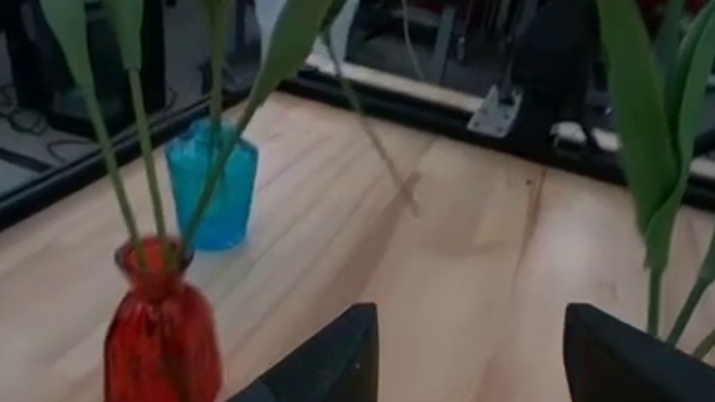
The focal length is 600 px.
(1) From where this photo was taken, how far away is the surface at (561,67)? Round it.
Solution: 68cm
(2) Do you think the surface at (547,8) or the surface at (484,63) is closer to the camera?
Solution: The surface at (547,8)
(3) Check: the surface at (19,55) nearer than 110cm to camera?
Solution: No
